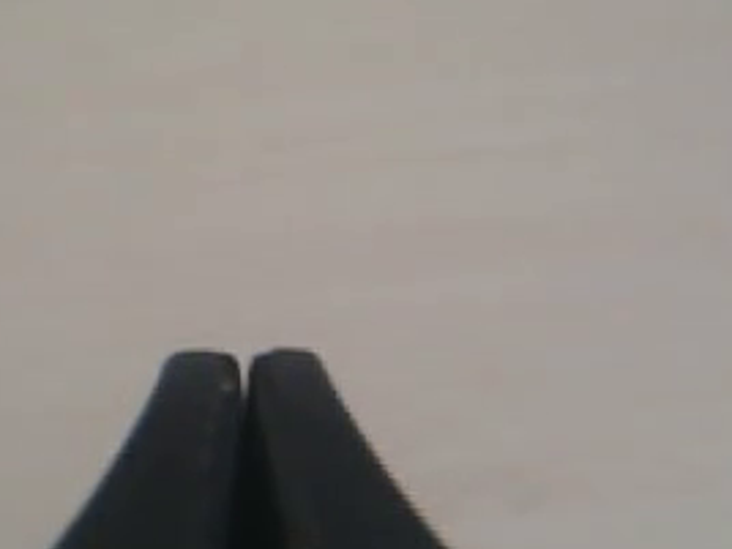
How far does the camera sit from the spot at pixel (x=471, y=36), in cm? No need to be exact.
Around 50 centimetres.
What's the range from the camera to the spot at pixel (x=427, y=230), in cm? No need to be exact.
Maybe 42 centimetres.
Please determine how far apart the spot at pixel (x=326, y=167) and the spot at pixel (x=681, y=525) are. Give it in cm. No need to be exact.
Best guess: 16 centimetres.
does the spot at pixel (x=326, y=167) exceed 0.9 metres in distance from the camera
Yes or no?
no
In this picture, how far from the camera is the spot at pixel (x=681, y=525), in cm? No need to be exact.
34 centimetres, roughly.
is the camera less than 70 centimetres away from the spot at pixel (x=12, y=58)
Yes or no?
yes
